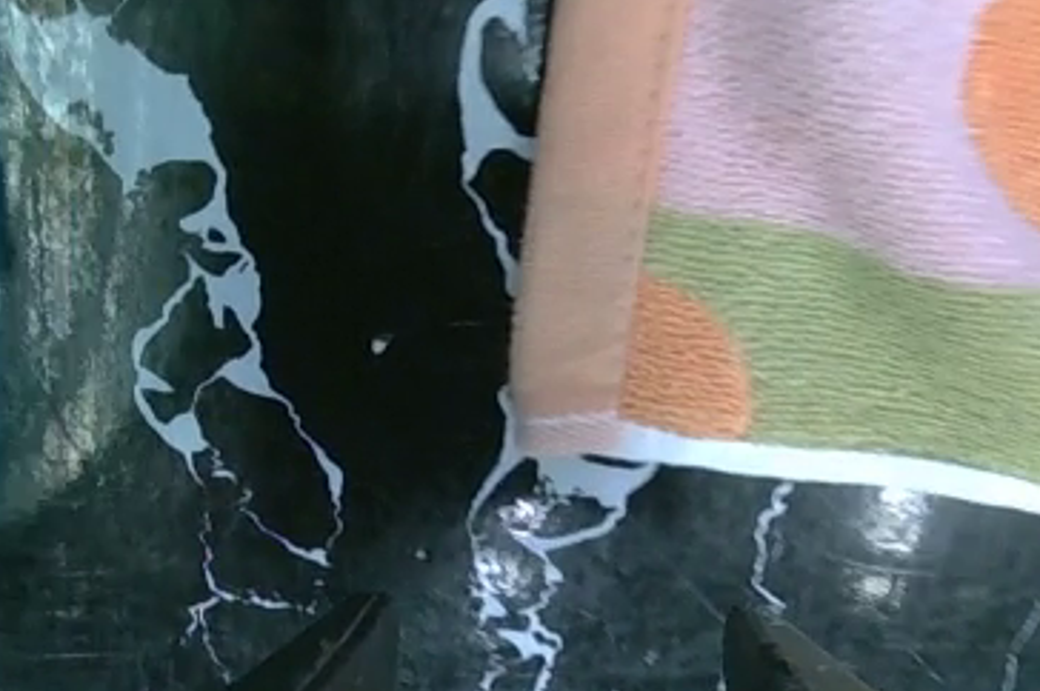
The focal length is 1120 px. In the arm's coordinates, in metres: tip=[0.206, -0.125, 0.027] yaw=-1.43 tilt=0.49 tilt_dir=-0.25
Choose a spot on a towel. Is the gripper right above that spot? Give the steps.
Towel: pixel (1010, 152)
Spot straight below the gripper: (530, 561)
Error right in the picture ≈ 0.067 m
Error up in the picture ≈ 0.060 m
Picture right, in the arm's axes = (cos(yaw), sin(yaw)) = (cos(-1.43), sin(-1.43)) = (0.140, -0.990)
Picture up, in the arm's axes = (-sin(yaw), cos(yaw)) = (0.990, 0.140)
Move = error right * picture right + error up * picture up = 0.067 * (0.140, -0.990) + 0.060 * (0.990, 0.140) = (0.069, -0.058) m
New position = tip + move = (0.206, -0.125) + (0.069, -0.058) = (0.275, -0.183) m
Distance to move = sqrt(0.069^2 + (-0.058)^2) = 0.090 m
Lined up (within 0.02 m)? 0.090 >= 0.02, so no
